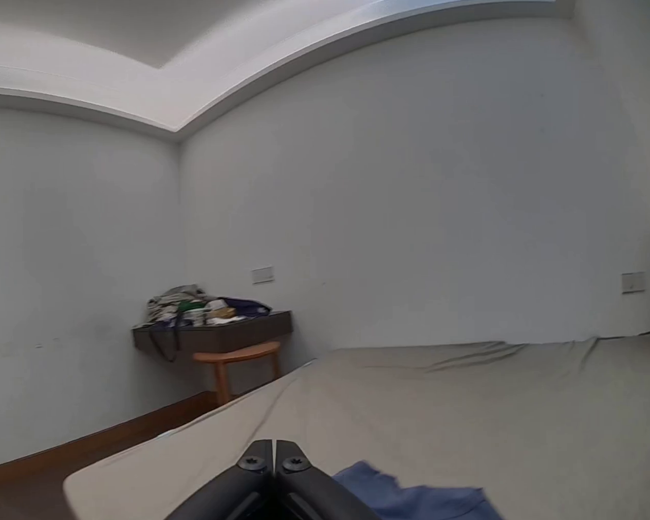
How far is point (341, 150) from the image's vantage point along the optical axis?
1690mm

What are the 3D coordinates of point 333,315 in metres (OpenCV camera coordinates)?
(0.051, 0.317, 1.677)

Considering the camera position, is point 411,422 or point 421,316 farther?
point 421,316

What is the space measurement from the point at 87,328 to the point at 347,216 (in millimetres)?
1739

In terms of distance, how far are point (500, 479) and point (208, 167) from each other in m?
2.45

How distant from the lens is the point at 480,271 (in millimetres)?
1348

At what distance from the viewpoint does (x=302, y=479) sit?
7.0 centimetres

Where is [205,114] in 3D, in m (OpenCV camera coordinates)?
(-0.889, -1.198, 2.050)

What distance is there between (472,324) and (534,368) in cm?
48.6

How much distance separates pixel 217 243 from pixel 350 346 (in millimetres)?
1225

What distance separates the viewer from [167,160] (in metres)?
2.22

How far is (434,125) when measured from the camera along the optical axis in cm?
146.0

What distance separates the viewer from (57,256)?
1.28 meters

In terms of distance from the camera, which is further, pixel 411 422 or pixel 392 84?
pixel 392 84

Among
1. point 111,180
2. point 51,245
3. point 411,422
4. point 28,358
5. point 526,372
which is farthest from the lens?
point 111,180

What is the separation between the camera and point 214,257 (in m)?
2.10

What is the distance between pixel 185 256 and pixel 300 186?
3.799ft

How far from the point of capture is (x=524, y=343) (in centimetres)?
121.5

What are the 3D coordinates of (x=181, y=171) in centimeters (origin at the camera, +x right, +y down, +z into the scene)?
(-121.4, -82.1, 231.3)

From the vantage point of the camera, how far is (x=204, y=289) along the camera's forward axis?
2.14 meters

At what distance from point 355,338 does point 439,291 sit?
53.6 centimetres

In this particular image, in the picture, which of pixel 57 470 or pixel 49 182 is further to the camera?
pixel 49 182

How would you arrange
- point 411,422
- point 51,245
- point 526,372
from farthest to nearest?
point 51,245 > point 526,372 > point 411,422
